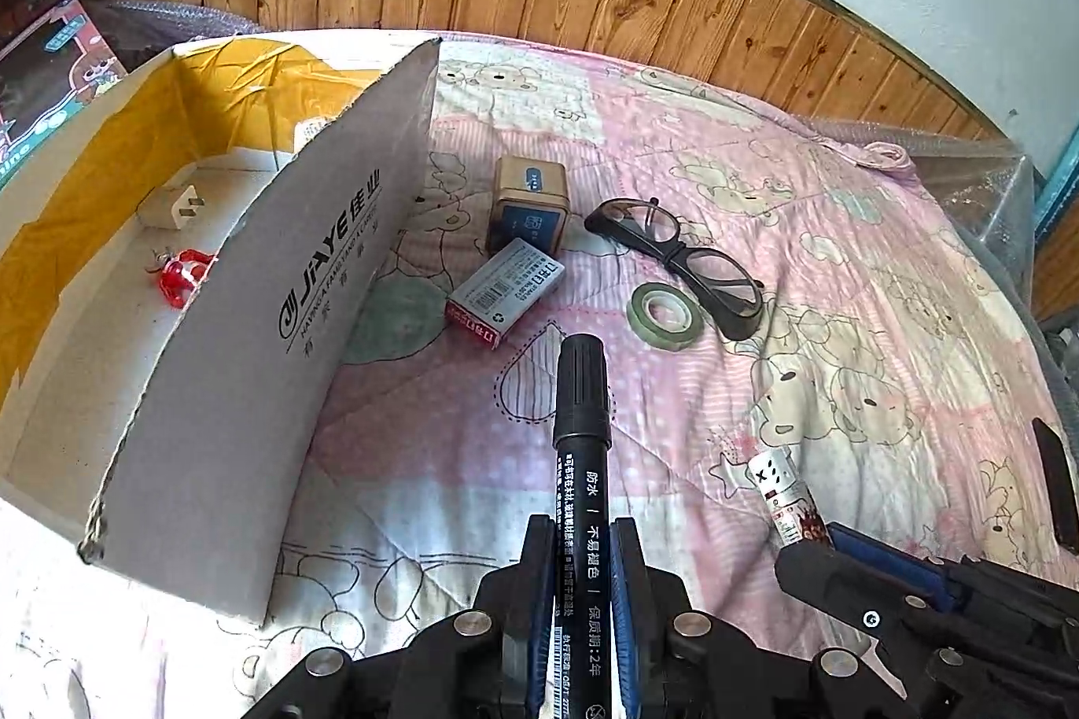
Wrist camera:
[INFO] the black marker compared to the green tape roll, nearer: the black marker
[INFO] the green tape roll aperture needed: 4.9 cm
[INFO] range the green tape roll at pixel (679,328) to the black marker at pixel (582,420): 18.7 cm
